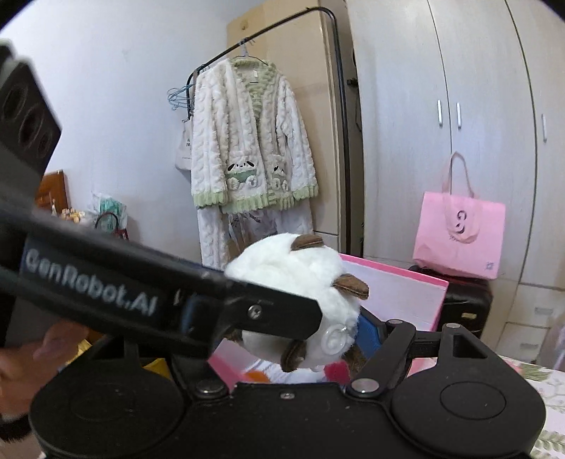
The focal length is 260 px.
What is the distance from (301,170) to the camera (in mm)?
1088

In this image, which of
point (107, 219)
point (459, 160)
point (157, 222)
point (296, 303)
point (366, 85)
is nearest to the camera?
point (296, 303)

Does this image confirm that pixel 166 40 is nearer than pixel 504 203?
No

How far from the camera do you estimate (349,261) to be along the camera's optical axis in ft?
1.424

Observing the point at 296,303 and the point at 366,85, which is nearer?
the point at 296,303

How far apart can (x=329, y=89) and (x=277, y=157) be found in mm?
417

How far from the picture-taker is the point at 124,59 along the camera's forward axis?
92.8 cm

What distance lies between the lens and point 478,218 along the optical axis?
2.267ft

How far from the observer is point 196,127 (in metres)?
0.841

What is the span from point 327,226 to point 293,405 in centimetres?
126.1

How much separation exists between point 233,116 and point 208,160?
0.202 m

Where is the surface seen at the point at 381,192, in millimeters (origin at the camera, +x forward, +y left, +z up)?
(965, -369, 223)

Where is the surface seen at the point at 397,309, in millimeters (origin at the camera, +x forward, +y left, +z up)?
(394, -181, -97)

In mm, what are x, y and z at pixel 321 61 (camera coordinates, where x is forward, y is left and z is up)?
(981, -163, 871)

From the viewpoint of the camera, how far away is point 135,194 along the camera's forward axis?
1.216 m

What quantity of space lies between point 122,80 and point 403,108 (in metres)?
1.361

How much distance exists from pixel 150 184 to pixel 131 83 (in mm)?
592

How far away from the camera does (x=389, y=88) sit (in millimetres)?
794

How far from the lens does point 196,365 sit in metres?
0.071

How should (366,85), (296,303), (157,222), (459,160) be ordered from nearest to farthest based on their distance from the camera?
(296,303) → (459,160) → (366,85) → (157,222)

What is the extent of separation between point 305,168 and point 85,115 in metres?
1.146

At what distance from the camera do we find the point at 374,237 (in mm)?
1041

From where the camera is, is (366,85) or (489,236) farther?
(366,85)
